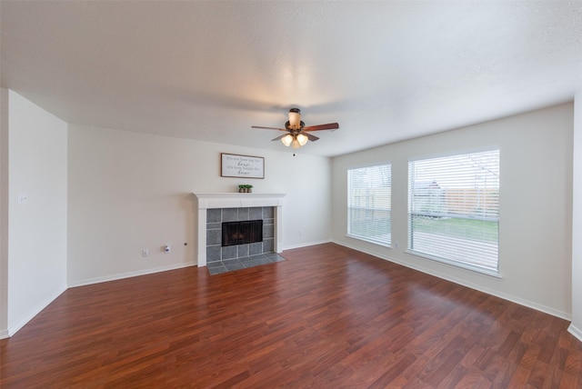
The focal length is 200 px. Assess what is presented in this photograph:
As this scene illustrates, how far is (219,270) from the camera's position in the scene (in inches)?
139

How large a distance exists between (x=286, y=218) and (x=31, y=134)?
4.03m

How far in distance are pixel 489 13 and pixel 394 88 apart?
33.0 inches

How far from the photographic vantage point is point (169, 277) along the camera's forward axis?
3.25 metres

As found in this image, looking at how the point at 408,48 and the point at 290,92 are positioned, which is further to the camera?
the point at 290,92

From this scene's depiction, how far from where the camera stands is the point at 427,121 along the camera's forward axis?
9.23ft

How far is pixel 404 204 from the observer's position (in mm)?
3852

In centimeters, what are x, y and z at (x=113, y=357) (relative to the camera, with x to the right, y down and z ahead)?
(-150, 137, 169)

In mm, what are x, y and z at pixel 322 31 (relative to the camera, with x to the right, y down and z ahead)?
(198, -1032, 1267)

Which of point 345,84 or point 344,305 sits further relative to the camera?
point 344,305

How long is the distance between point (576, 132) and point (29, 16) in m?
4.47

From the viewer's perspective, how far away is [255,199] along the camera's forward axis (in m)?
4.28

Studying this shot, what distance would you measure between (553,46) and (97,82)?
3628 millimetres

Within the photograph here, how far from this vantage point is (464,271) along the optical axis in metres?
3.02

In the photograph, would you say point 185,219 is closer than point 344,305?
No

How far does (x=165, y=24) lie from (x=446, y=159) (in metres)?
3.89

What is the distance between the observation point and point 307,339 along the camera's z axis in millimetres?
1898

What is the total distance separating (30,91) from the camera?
2.00 metres

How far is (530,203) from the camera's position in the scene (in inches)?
96.7

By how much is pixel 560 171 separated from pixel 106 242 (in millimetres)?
6070

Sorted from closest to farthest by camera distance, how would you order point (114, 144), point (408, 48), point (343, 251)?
1. point (408, 48)
2. point (114, 144)
3. point (343, 251)

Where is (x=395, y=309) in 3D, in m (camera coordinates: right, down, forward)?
(1.24, 1.37, 2.38)

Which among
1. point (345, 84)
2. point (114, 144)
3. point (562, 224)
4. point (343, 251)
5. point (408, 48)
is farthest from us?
point (343, 251)
